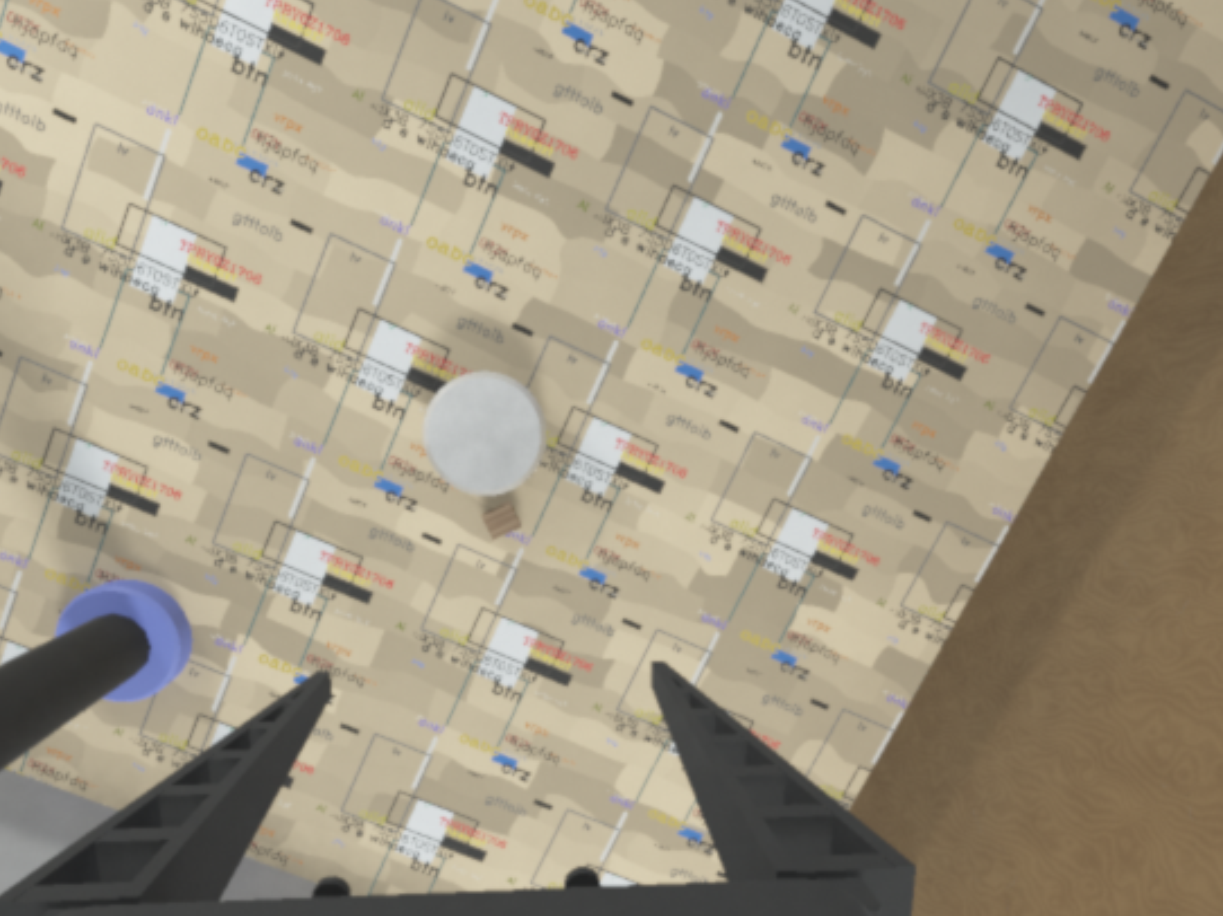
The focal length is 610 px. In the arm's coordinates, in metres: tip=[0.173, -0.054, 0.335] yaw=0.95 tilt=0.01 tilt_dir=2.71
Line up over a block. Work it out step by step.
Block: at (502, 520)
Spot straight below the gripper: (510, 514)
Gap right in the picture ≈ -0.006 m
Gap up in the picture ≈ -0.003 m
Picture right, in the arm's axes = (cos(yaw), sin(yaw)) = (cos(0.95), sin(0.95)) = (0.582, 0.813)
Picture up, in the arm's axes = (-sin(yaw), cos(yaw)) = (-0.813, 0.582)
Move = gap right × picture right + gap up × picture up = -0.006 × (0.582, 0.813) + (-0.003) × (-0.813, 0.582) = (-0.001, -0.007) m
Target = tip + move = (0.173, -0.054) + (-0.001, -0.007) = (0.172, -0.061) m
Distance to move = √((-0.001)² + (-0.007)²) = 0.007 m
Lined up before moving (within 0.02 m)? 0.007 < 0.02, so yes
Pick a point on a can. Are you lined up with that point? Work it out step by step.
Can: at (484, 434)
Spot straight below the gripper: (510, 514)
Gap right in the picture ≈ -0.016 m
Gap up in the picture ≈ 0.060 m
Picture right, in the arm's axes = (cos(yaw), sin(yaw)) = (cos(0.95), sin(0.95)) = (0.582, 0.813)
Picture up, in the arm's axes = (-sin(yaw), cos(yaw)) = (-0.813, 0.582)
Move = gap right × picture right + gap up × picture up = -0.016 × (0.582, 0.813) + 0.060 × (-0.813, 0.582) = (-0.058, 0.022) m
Target = tip + move = (0.173, -0.054) + (-0.058, 0.022) = (0.115, -0.032) m
Distance to move = √((-0.058)² + 0.022²) = 0.062 m
Lined up (within 0.02 m)? 0.062 ≥ 0.02, so no
